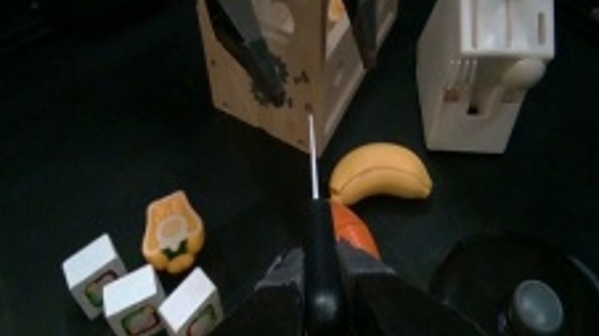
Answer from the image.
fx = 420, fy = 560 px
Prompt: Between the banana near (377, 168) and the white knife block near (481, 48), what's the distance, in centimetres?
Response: 10.5 centimetres.

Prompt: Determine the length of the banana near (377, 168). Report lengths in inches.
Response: 3.2 inches.

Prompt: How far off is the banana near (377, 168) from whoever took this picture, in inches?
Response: 14.1 inches.

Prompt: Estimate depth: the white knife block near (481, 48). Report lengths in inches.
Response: 12.0 inches.

